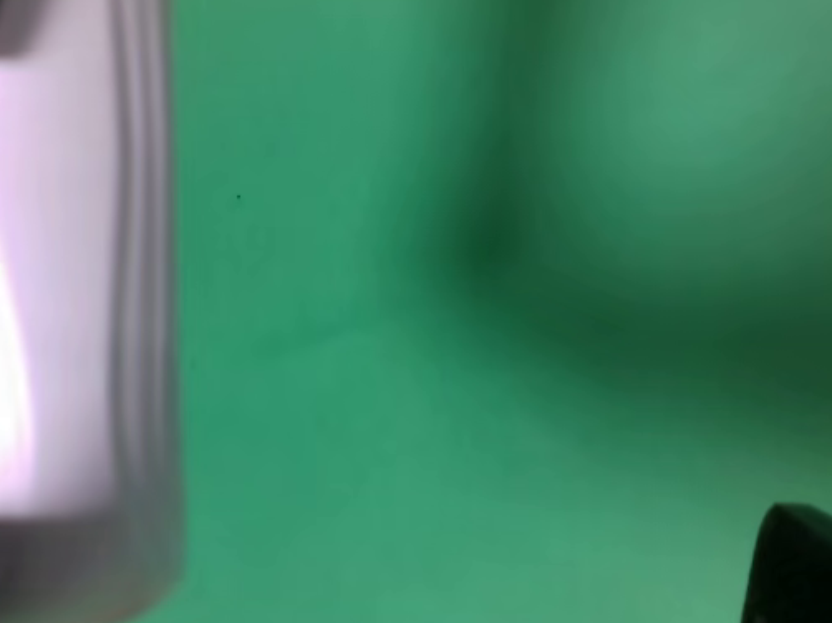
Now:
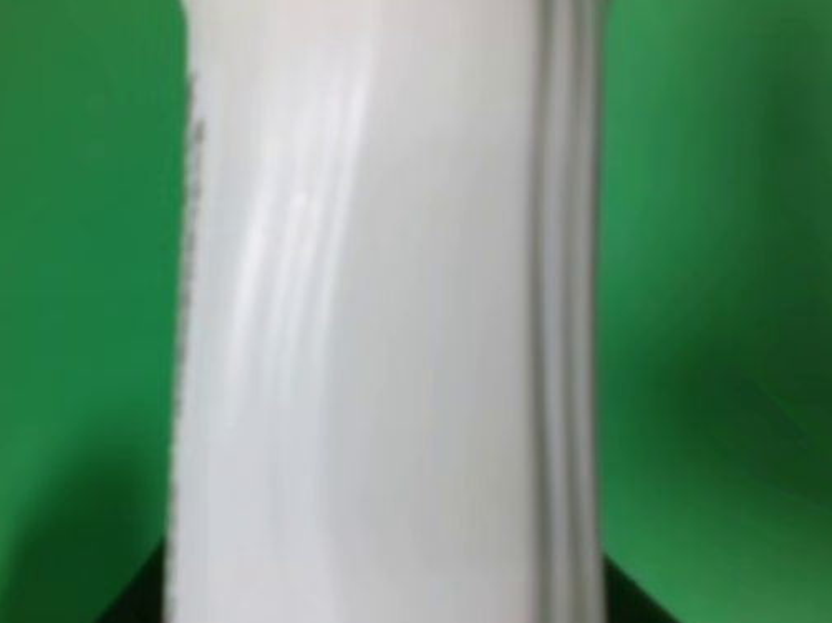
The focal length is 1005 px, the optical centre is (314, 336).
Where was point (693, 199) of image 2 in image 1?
[379, 45]
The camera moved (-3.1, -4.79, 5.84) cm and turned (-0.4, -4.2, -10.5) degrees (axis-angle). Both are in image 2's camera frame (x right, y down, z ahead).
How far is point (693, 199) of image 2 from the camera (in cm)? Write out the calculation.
Same point in image 1: (379, 45)
Lens distortion: small
Corrected for the turn = (379, 45) rotated by (0.4, 4.2, 10.5) degrees = (507, 58)
Parallax in x = 507 - 693 = -186 px
Pixels from centre = 507 - 314 = 193 px
Depth = (focal length * move right - pixels from centre * move ahead) / parallax = (1005 * (-3.1) - 193 * 5.84) / (-186) = (-3115.5 - 1127.12) / (-186) = -4242.62 / (-186) = 22.8 cm
